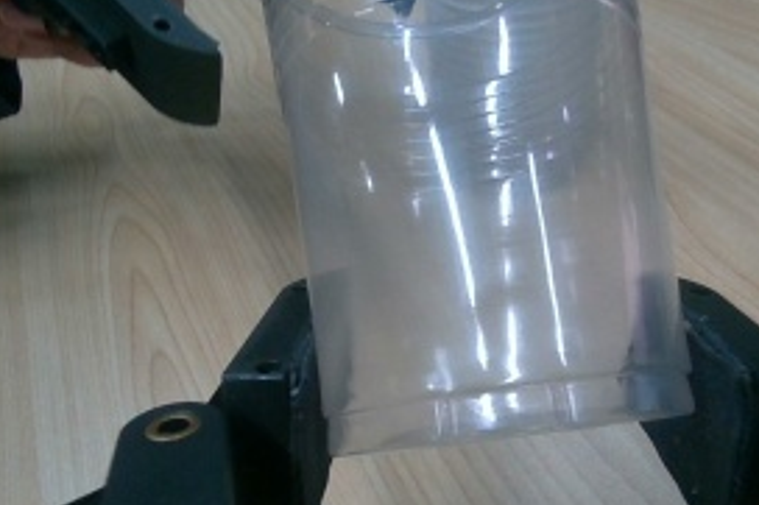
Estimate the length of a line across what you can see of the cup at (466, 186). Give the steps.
Real size ≈ 4.8 cm
Edge pixels: (299, 211), (652, 160)
Apparent size = sqrt((652 - 299)^2 + (211 - 160)^2) = 357 px
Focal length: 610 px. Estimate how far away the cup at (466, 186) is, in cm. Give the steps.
Depth = focal length * real size / apparent size = 610 * 4.8 / 357 = 8.2 cm
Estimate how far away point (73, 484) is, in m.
0.20
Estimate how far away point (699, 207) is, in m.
0.26
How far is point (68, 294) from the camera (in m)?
0.25
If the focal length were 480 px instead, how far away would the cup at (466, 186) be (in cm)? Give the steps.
Depth = focal length * real size / apparent size = 480 * 4.8 / 357 = 6.5 cm
